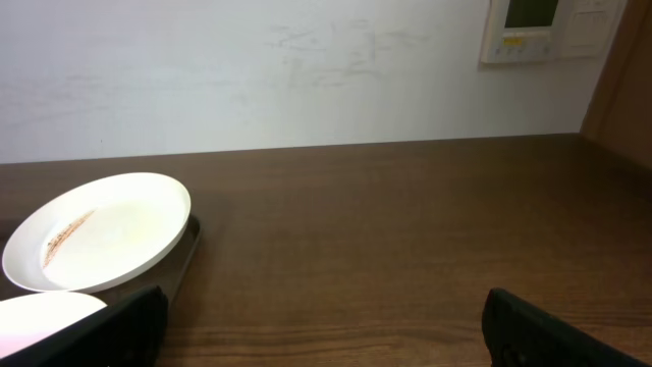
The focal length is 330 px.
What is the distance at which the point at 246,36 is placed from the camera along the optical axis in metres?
0.528

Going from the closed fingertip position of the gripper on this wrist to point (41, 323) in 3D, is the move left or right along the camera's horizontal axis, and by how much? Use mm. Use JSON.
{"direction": "left", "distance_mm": 238}

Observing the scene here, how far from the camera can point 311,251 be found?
1.215 ft

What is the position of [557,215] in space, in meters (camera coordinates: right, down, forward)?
(0.297, 0.042, 0.414)

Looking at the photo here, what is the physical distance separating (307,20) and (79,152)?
47.7cm

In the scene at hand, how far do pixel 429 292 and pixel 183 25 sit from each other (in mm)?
513

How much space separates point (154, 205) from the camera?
429 millimetres

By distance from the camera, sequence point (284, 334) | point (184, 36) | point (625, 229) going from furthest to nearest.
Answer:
point (184, 36) → point (625, 229) → point (284, 334)

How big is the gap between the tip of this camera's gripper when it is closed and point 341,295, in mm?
232

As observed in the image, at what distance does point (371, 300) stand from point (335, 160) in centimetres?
30.5

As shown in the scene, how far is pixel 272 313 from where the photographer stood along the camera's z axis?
0.979 ft

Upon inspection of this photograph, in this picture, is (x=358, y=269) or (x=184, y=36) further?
(x=184, y=36)

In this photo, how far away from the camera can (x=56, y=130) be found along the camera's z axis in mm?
584

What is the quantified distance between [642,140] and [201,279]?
69.8cm

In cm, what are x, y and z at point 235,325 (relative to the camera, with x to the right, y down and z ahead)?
(-7.6, 12.6, 28.9)

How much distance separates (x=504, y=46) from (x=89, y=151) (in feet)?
2.497

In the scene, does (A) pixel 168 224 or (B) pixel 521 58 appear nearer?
(A) pixel 168 224

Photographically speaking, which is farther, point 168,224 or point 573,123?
point 573,123

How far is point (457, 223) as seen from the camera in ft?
1.330

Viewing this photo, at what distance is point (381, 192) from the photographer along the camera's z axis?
0.477 meters

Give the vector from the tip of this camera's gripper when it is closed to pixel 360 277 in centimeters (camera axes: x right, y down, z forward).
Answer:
(3.8, 6.2, 23.9)

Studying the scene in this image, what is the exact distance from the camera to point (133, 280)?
1.108 feet

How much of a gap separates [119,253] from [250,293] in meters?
0.172

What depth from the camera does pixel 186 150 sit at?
0.619 m

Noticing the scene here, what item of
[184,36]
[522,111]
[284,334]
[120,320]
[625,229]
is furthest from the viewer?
[522,111]

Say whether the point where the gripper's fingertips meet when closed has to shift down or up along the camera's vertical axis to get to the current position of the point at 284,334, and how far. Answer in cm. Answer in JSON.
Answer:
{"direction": "down", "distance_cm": 9.4}

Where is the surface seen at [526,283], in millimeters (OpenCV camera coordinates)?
(198, 99, 319)
